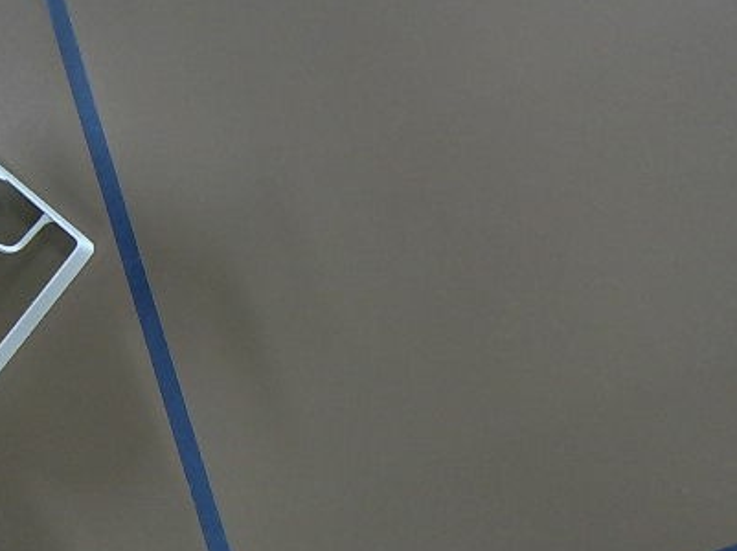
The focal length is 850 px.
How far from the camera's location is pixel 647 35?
399 millimetres

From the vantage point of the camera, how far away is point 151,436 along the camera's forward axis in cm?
41.4

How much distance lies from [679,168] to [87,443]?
12.12 inches

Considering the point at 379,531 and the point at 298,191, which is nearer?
the point at 379,531

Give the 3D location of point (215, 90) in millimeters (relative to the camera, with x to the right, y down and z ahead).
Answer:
(-76, -93, 437)

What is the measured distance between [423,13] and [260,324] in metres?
0.172

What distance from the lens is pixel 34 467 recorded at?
42.2 centimetres

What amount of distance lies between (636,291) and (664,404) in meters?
0.052

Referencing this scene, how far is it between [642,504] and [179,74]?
0.305 m

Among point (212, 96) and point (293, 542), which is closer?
point (293, 542)

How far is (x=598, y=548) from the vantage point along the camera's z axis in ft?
1.201

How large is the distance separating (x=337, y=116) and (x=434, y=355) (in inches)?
5.00

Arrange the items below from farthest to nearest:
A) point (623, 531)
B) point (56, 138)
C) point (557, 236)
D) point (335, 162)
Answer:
1. point (56, 138)
2. point (335, 162)
3. point (557, 236)
4. point (623, 531)

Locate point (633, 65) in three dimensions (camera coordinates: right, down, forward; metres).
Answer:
(0.125, -0.100, 0.398)

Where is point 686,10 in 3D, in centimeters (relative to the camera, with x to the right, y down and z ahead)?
(15.1, -12.6, 39.7)

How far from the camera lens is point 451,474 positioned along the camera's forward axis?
0.383 m

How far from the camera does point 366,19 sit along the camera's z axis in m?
0.428

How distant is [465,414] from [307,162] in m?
0.144

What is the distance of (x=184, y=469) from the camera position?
0.407 metres

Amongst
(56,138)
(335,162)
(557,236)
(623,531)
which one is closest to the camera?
(623,531)

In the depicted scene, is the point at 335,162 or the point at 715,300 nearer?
the point at 715,300

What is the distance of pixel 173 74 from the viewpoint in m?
0.443

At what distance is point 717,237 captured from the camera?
0.377 meters
